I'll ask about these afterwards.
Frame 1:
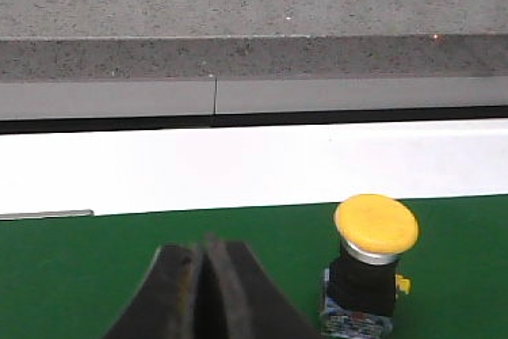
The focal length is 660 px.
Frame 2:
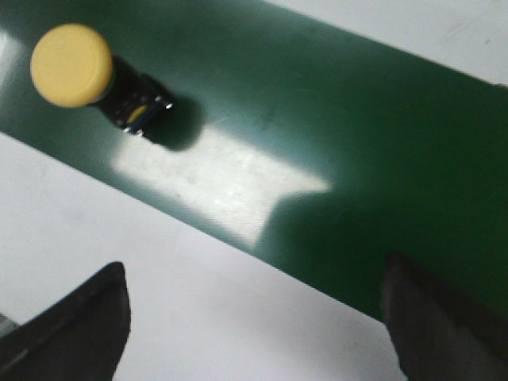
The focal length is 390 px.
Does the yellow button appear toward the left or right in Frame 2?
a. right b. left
b

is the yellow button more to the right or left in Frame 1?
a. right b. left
a

